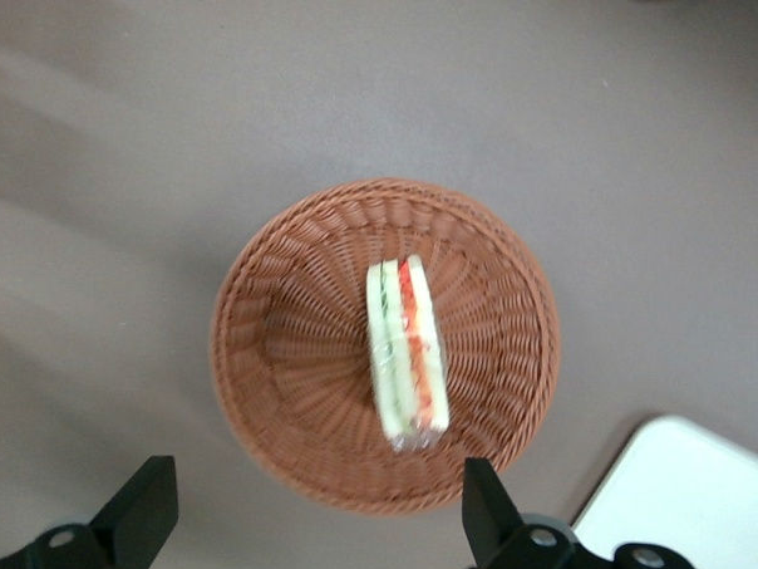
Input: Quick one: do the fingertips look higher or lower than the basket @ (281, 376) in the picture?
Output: The fingertips are lower in the picture.
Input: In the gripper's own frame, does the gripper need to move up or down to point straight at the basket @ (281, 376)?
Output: Go down.
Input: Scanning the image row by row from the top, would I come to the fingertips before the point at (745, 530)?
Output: Yes.
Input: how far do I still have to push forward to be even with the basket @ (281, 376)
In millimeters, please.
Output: About 288 mm along the axis.
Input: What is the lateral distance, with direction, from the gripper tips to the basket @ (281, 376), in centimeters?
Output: Estimate: 5.9 cm left.
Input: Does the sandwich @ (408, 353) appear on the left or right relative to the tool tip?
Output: Right for the sandwich @ (408, 353).
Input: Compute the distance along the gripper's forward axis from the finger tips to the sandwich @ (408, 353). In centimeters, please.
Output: 20.0 cm from the fingertips.
